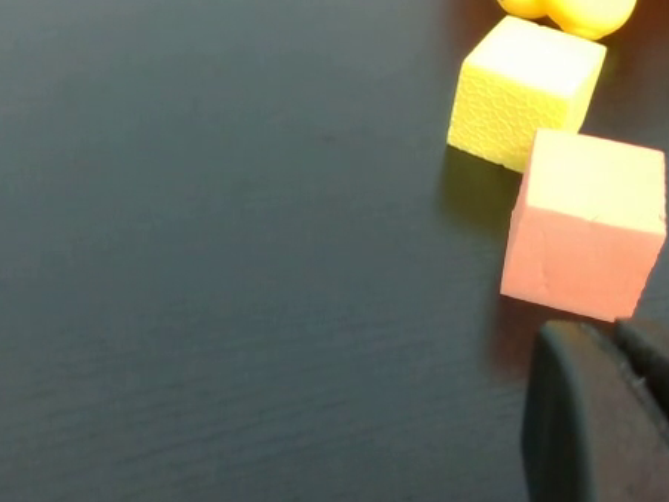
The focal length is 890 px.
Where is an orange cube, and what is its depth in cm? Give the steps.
Position in the image: (582, 223)
Endpoints: (569, 311), (608, 140)
Span in the image = sqrt((608 - 569)**2 + (311 - 140)**2) = 175 px
True span ~ 4.8 cm
Distance = focal length * true span / span in the image = 890 * 4.8 / 175 = 24.4 cm
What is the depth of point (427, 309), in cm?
24.3
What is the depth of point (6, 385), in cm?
22.7
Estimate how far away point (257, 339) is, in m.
0.236
